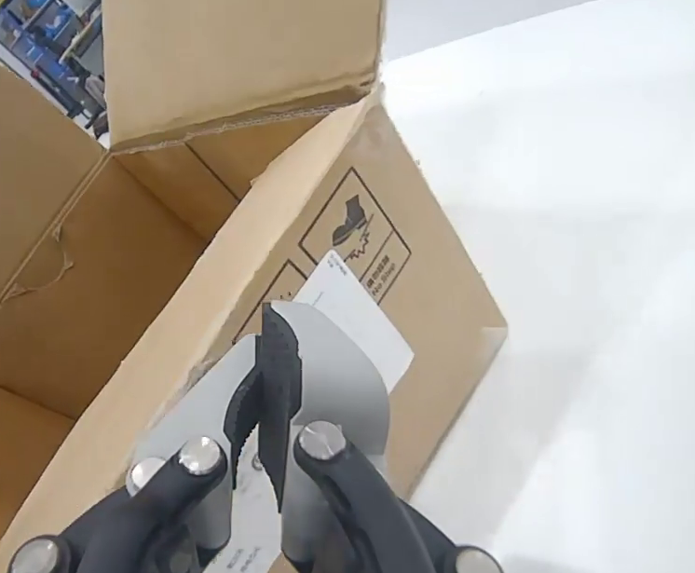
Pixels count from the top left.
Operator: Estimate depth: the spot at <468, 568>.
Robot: It's roughly 68mm from the lens.
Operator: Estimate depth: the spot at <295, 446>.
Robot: It's roughly 81mm from the lens.
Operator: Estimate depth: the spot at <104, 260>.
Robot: It's roughly 351mm from the lens.
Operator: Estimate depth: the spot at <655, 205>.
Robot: It's roughly 259mm from the lens.
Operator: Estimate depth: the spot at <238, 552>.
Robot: It's roughly 146mm from the lens.
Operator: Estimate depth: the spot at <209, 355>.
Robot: It's roughly 129mm from the lens.
